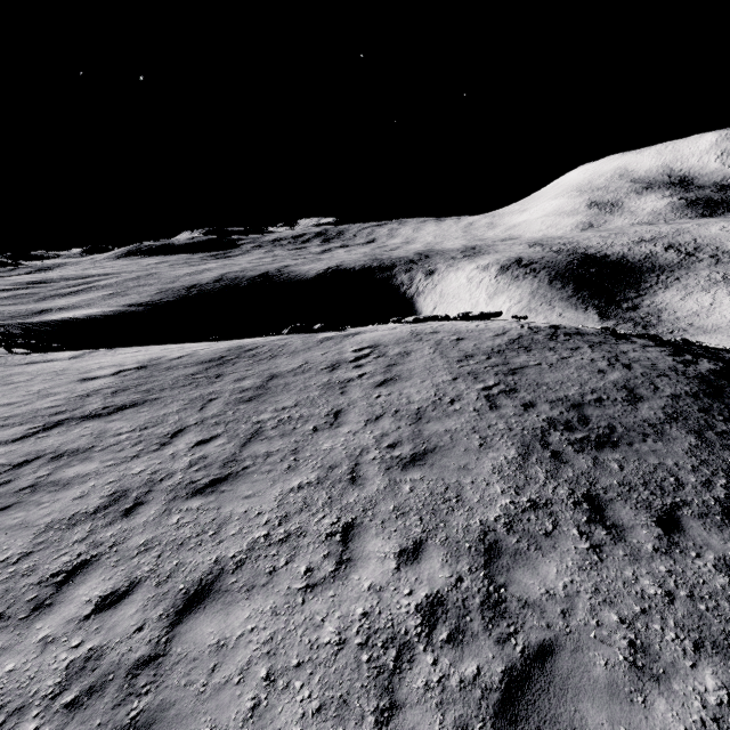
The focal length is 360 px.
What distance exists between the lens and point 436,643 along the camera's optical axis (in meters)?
4.16

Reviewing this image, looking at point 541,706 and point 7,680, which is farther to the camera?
point 7,680

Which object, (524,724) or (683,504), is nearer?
(524,724)

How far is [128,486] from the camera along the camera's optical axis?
7.38m

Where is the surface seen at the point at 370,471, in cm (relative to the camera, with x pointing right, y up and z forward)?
(10, -211, 723)

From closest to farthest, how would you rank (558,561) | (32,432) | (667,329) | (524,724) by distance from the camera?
(524,724)
(558,561)
(32,432)
(667,329)

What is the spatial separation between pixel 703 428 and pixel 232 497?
10471 mm

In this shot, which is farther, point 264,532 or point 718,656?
point 264,532

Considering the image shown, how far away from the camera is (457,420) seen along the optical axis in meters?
8.93

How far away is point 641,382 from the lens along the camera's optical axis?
425 inches

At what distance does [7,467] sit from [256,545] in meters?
7.16

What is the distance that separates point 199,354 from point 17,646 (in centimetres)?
1276

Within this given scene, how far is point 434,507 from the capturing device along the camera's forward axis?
20.4ft

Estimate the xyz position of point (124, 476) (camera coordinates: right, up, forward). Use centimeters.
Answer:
(-509, -236, 773)

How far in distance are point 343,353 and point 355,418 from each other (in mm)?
5677

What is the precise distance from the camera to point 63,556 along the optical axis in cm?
579

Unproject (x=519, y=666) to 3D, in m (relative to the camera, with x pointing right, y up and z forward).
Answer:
(1.65, -3.23, 3.91)

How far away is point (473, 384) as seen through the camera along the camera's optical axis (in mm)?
10820

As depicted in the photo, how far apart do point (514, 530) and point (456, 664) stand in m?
2.24

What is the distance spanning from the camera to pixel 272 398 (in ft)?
35.9

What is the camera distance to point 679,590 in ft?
15.2

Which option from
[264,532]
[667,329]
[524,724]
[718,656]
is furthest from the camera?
[667,329]

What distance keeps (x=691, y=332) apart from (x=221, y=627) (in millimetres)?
62724
